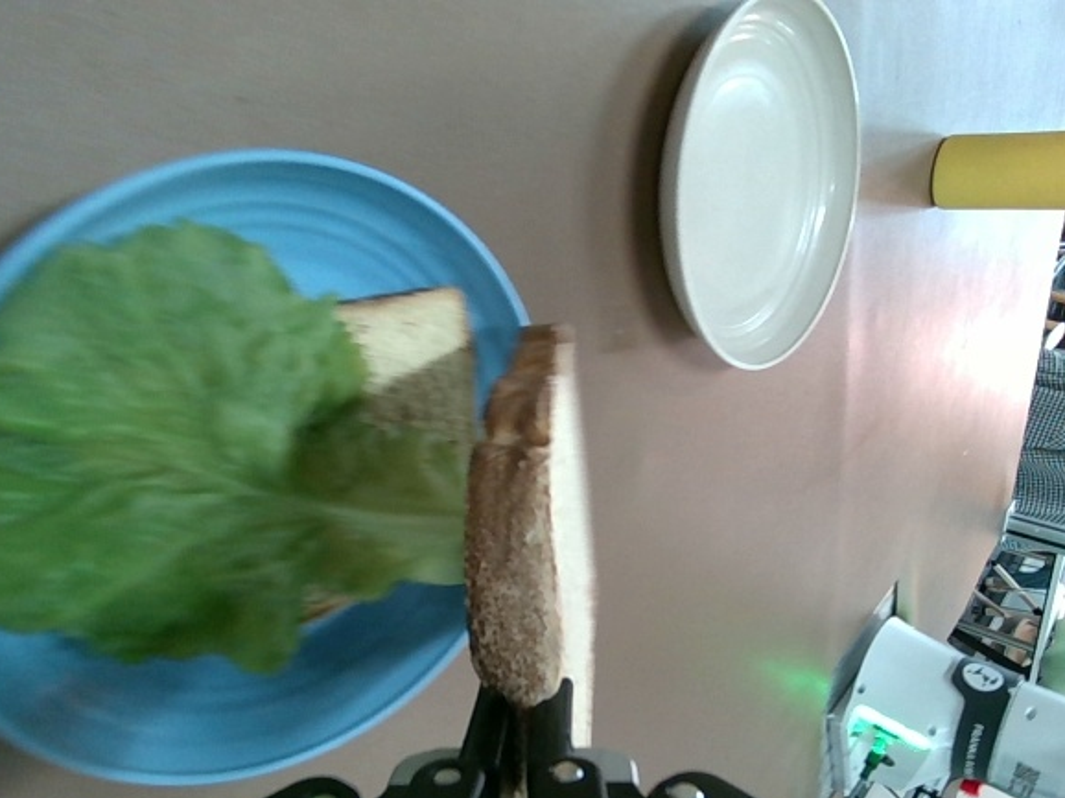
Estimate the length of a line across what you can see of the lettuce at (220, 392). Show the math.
Actual size ≈ 12.8 cm
Endpoints: (220, 229), (220, 655)
Apparent size = 655 - 229 = 426 px
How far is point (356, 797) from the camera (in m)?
0.113
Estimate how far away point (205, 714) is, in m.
0.237
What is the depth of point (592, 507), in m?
0.387
